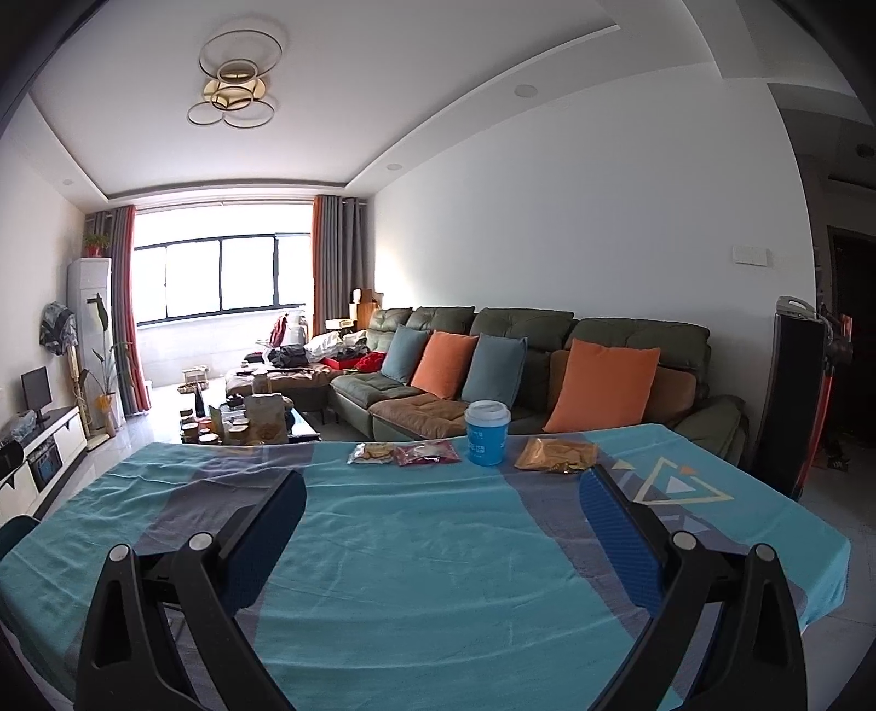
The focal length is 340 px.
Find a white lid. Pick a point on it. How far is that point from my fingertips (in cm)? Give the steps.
Where the fingertips would meet: at (443, 471), depth ≈ 12.9 cm
White lid: at (487, 412), depth ≈ 42.6 cm
Forward = object depth - fingertip depth = 42.6 - 12.9 = 29.7 cm
Right of the fingertips ≈ 5.9 cm
Down from the fingertips ≈ 0.6 cm
Total distance = √(forward² + right² + down²) = √(29.7² + 5.9² + 0.6²) = 30.3 cm
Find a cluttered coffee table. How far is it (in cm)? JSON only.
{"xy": [246, 423], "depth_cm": 107.0}
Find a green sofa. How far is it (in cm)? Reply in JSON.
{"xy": [539, 376], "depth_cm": 160.7}
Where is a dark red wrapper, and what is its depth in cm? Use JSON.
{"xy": [428, 452], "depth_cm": 46.8}
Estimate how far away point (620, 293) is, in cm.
150.1
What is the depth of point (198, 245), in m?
3.81
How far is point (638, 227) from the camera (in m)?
1.36
